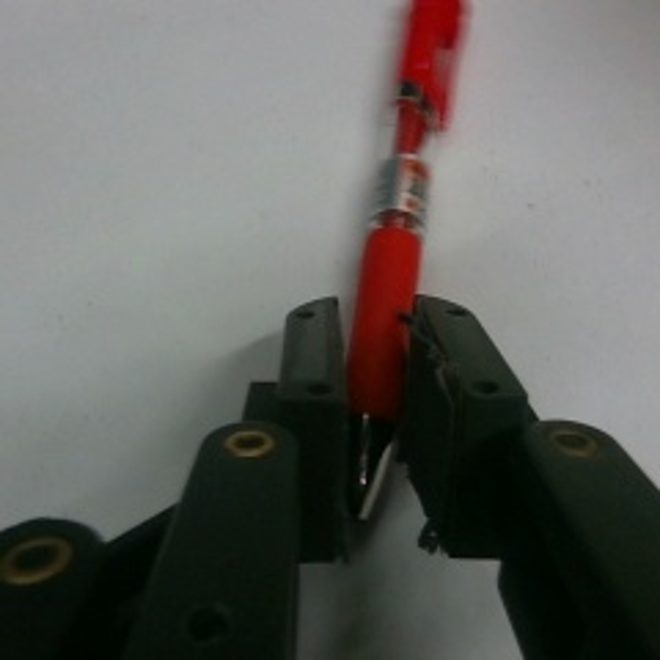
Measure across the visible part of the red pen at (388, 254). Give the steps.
Actual size: about 1.0 cm
Opposite edges: (363, 250), (420, 259)
Size in the image = sqrt((420 - 363)^2 + (259 - 250)^2) = 58 px
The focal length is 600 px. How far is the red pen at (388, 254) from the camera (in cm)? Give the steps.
Distance from the camera = focal length * actual size / size in the image = 600 * 1.0 / 58 = 10.3 cm
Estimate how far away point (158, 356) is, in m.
0.120
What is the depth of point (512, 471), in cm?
7.3
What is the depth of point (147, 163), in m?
0.143
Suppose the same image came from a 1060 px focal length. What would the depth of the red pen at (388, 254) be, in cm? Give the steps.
Distance from the camera = focal length * actual size / size in the image = 1060 * 1.0 / 58 = 18.3 cm
